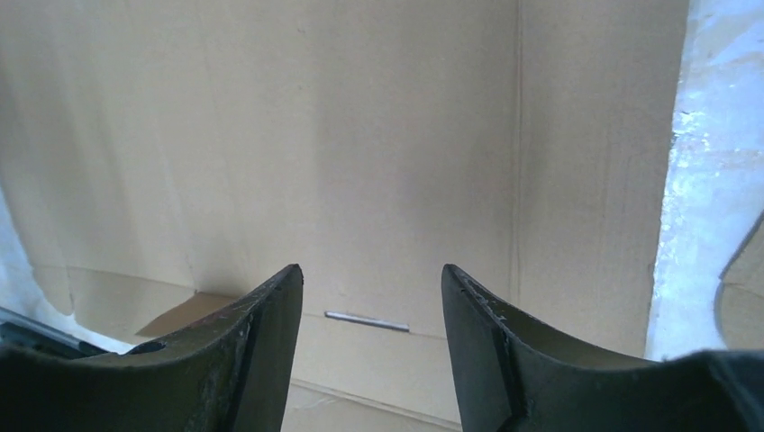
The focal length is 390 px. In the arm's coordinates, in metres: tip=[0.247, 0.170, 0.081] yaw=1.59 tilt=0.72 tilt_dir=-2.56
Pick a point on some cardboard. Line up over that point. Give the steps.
Cardboard: at (369, 139)
Spot straight below the gripper: (428, 224)
Offset right in the image ≈ -0.034 m
Offset up in the image ≈ 0.044 m
Image right, in the arm's axes = (cos(yaw), sin(yaw)) = (cos(1.59), sin(1.59)) = (-0.019, 1.000)
Image up, in the arm's axes = (-sin(yaw), cos(yaw)) = (-1.000, -0.019)
Move = offset right * image right + offset up * image up = -0.034 * (-0.019, 1.000) + 0.044 * (-1.000, -0.019) = (-0.043, -0.035) m
Goal = tip + move = (0.247, 0.170) + (-0.043, -0.035) = (0.204, 0.135) m
Distance to move = sqrt((-0.043)^2 + (-0.035)^2) = 0.055 m
Lined up already (within 0.02 m)? 0.055 >= 0.02, so no
